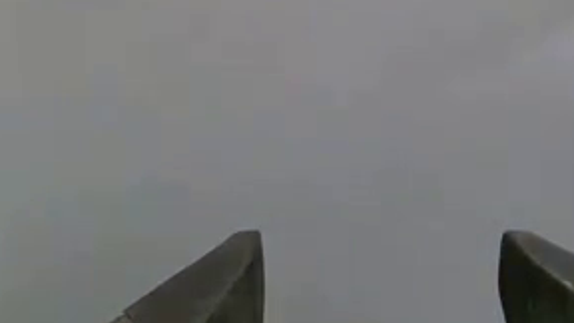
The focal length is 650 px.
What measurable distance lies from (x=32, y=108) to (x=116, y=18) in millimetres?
39

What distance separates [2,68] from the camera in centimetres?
19.3

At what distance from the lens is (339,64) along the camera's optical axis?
24.8 cm

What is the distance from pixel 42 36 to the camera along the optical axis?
0.20 meters

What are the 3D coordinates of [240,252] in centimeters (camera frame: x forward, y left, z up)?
(9.6, 0.7, -1.3)

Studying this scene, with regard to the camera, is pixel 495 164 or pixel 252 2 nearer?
pixel 252 2

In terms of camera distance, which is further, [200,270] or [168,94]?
[168,94]

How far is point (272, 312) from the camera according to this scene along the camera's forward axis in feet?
0.75

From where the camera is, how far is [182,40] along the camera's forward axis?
21.9 cm

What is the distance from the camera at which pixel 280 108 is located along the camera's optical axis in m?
0.23

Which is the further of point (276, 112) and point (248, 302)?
point (276, 112)

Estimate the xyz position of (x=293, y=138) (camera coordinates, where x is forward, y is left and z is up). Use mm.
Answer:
(237, -3, 8)

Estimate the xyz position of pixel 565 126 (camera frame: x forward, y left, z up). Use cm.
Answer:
(30.7, -13.5, 1.7)

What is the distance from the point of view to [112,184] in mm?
207

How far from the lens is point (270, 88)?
0.23 metres

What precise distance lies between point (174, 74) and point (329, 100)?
0.199 ft

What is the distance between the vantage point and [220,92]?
8.84 inches

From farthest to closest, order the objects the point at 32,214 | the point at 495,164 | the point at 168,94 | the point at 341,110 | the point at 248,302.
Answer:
the point at 495,164
the point at 341,110
the point at 168,94
the point at 32,214
the point at 248,302

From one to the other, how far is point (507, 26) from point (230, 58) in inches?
5.49

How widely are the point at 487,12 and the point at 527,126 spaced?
5.6cm

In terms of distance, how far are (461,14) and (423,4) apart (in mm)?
21

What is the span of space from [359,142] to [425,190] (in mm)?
37

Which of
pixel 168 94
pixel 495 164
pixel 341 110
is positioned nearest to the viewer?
pixel 168 94
